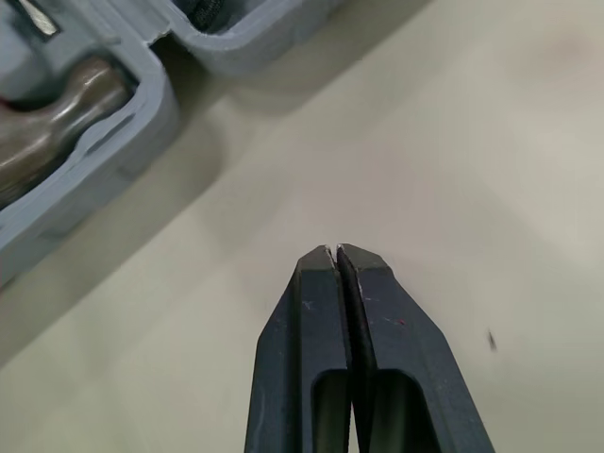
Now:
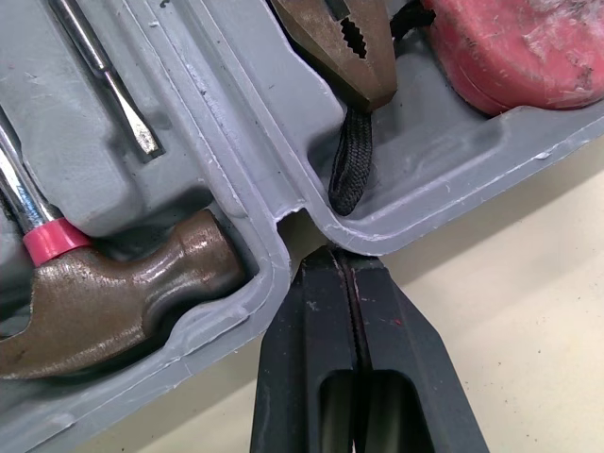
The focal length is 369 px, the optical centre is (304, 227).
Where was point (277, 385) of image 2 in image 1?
on the gripper
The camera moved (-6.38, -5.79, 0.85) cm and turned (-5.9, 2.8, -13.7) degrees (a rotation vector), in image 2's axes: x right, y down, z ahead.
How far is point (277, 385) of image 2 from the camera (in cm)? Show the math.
Same point in image 1: it moves with the camera, so can't triangulate
Estimated depth ≈ 5.6 cm
